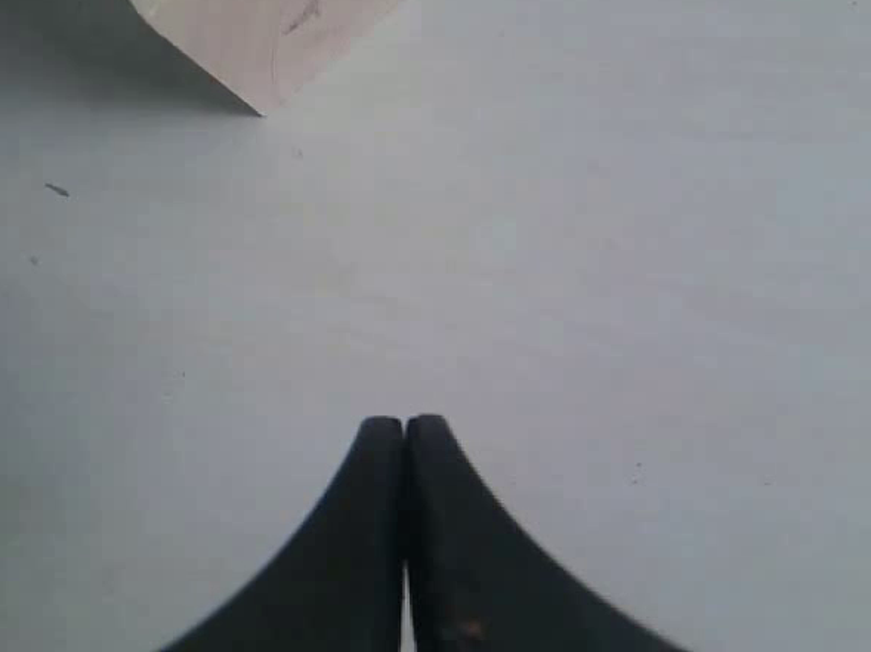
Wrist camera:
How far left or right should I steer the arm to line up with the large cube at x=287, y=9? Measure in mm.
37 mm left
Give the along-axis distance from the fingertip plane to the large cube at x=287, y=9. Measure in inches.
6.6 in
